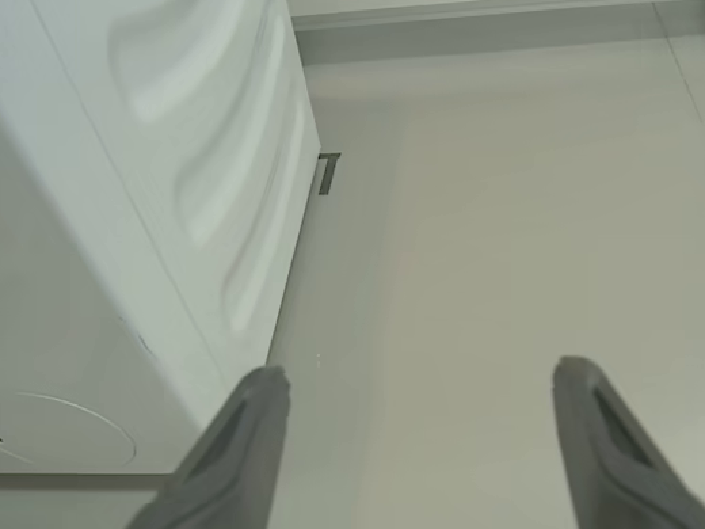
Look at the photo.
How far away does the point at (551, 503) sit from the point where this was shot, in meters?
0.457 m.
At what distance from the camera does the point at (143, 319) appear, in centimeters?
37.8 cm.
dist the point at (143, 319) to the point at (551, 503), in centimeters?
29.8 cm.
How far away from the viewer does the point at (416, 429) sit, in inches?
20.5 in.
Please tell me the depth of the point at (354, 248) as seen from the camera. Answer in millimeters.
682 mm.
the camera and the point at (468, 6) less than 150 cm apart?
Yes.
